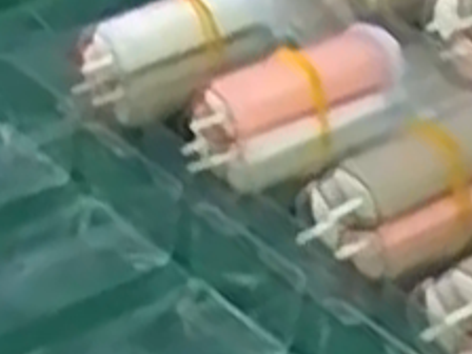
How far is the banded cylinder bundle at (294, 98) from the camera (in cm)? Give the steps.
Edge pixels: (189, 165), (404, 61)
Physical span ≈ 7.0 cm
Span in the image = √((404 - 189)² + (165 - 61)²) = 239 px
Focal length ≈ 1460 px
Distance from the camera = focal length · physical span / span in the image = 1460 · 7.0 / 239 = 42.8 cm
